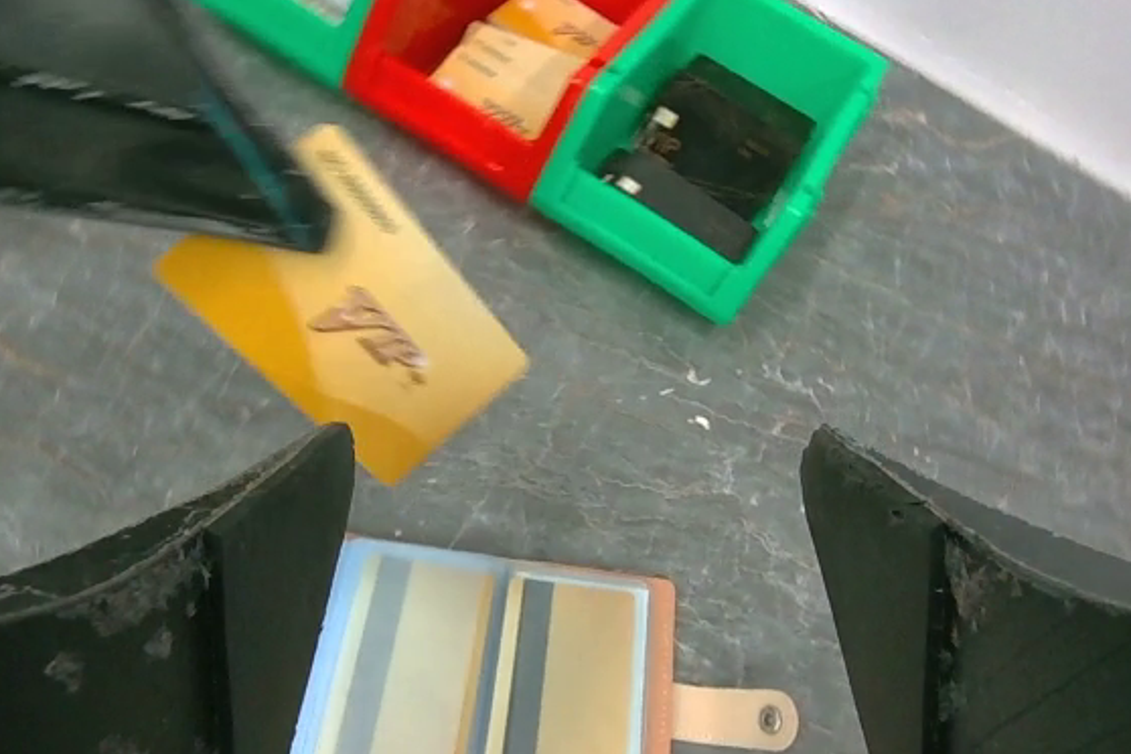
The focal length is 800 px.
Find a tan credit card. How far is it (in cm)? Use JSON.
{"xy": [367, 329], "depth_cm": 20.0}
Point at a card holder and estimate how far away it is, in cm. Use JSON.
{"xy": [493, 694], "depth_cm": 30.9}
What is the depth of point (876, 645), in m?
0.114
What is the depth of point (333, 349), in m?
0.196
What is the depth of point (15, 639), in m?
0.061
